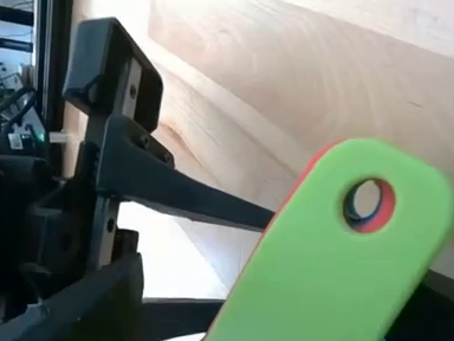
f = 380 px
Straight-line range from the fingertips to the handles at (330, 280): 0.04m.
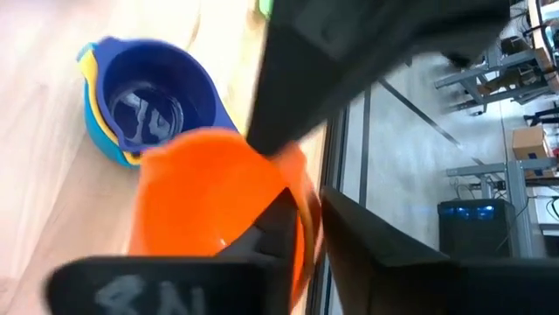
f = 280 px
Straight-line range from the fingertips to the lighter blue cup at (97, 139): 0.15m.
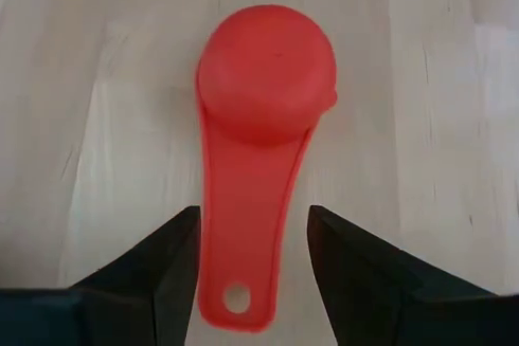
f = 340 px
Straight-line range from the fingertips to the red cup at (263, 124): 0.04m.
